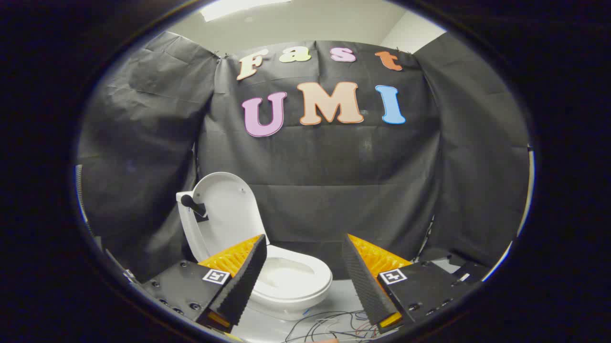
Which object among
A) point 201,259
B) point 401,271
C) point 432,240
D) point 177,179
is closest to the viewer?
point 401,271

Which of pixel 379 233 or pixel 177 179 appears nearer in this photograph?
pixel 177 179

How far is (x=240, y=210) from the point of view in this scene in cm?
64.2

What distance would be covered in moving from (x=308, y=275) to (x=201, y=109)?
4.095ft

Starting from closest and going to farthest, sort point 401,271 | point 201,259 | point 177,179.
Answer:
point 401,271 → point 201,259 → point 177,179

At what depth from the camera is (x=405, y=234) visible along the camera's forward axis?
773 millimetres

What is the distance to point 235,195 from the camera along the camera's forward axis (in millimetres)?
625

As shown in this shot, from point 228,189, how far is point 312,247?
61.6cm

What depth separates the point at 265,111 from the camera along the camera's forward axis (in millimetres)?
816

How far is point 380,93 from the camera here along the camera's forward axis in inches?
28.24

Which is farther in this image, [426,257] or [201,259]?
[426,257]

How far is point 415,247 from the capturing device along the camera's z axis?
2.556 feet

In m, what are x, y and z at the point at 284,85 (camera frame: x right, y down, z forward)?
(-0.144, -0.624, 0.767)

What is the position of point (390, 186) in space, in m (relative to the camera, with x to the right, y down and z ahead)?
(0.459, 0.053, 0.791)

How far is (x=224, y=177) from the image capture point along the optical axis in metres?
0.572

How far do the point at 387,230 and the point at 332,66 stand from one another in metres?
1.195

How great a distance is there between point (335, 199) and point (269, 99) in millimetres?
764

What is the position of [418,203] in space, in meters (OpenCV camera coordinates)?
(0.655, 0.173, 0.752)

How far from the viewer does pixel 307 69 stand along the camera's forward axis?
73.5 cm

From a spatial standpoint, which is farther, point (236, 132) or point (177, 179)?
point (236, 132)

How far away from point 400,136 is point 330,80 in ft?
1.781

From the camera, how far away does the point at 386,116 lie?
72.9 cm

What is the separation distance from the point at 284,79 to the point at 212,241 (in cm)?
102.4
